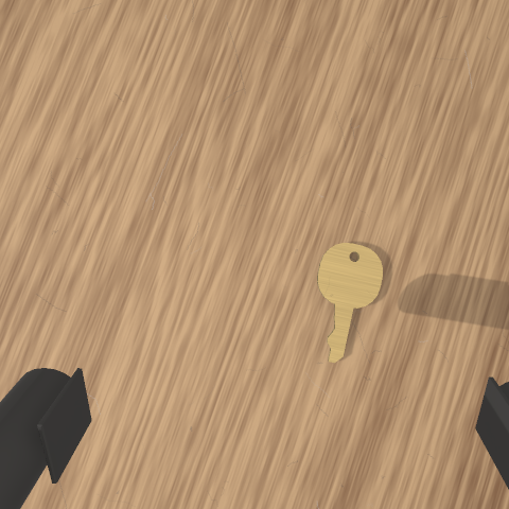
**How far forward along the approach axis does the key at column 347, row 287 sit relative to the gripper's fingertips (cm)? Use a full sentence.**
For the fingertips to be even with the key at column 347, row 287, the arm must advance 7.4 cm.

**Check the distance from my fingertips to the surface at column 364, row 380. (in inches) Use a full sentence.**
The surface at column 364, row 380 is located 3.2 in from the end effector's fingertips.

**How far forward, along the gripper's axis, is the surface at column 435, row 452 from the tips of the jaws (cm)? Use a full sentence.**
Projected onto the approach axis, the distance from the fingertips to the surface at column 435, row 452 comes to 4.9 cm.

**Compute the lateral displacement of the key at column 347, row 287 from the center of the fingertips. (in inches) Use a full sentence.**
The side-to-side move that centers the gripper on the key at column 347, row 287 is 1.0 in to the right.

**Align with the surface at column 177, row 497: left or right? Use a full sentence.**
Compared with the jaws, the surface at column 177, row 497 is off to the left.

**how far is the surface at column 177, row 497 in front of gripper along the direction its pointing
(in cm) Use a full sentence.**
The axial distance from the jaws to the surface at column 177, row 497 is 4.0 cm.

